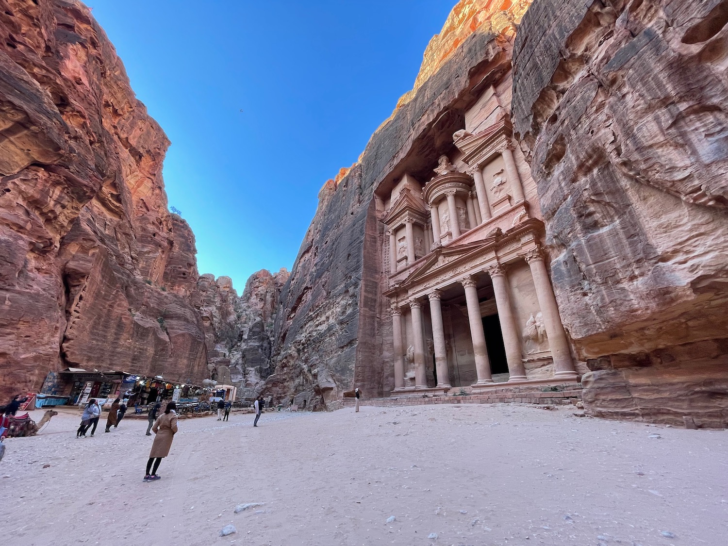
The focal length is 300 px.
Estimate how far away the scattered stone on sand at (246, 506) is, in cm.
347.9
